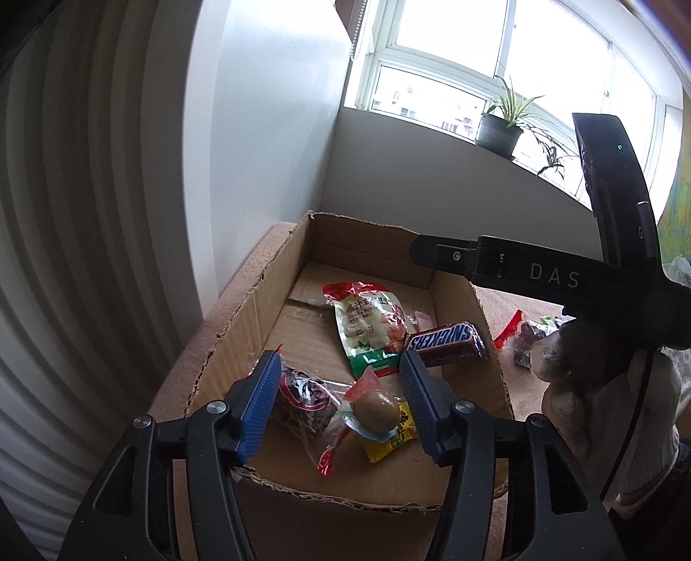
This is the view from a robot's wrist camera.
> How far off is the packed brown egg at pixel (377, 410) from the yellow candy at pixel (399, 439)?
3.5 centimetres
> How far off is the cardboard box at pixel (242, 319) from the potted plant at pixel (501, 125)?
85.6 centimetres
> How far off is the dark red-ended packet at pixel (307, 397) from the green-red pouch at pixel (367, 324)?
10.1 centimetres
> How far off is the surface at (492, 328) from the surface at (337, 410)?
23.3 centimetres
